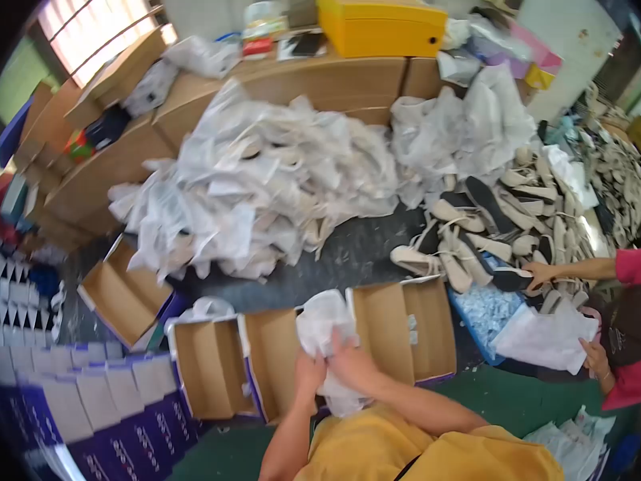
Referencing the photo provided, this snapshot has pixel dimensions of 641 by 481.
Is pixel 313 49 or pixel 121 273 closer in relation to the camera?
pixel 313 49

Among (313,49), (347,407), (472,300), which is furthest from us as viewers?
(472,300)

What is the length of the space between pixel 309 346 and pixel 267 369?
18.1 cm

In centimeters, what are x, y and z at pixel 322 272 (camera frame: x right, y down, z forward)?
(0.7, 10.0, 75.8)

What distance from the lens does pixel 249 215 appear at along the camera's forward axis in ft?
2.115

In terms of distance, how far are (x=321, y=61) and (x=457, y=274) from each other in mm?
690

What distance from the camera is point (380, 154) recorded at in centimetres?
70.6

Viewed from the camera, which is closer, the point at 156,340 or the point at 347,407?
the point at 347,407

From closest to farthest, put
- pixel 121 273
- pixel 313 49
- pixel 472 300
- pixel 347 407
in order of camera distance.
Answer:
pixel 347 407 < pixel 313 49 < pixel 472 300 < pixel 121 273

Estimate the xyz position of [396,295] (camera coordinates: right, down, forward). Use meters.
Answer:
(0.205, 0.148, 0.634)

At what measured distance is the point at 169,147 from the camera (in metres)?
0.668

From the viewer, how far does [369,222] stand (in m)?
0.802

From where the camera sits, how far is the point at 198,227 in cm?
62.5

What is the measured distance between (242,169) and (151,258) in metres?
0.364

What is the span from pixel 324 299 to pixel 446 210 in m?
0.441

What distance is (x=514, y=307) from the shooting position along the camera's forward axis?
1.986ft

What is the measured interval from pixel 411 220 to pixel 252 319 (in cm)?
60.3

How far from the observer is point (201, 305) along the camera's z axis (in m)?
0.676

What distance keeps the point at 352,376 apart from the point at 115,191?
0.962m

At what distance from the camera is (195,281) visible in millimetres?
784

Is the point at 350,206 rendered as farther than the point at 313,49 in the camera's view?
Yes

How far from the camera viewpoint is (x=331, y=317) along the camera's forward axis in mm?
569

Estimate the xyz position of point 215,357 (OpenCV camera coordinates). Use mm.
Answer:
(-320, 344, 627)
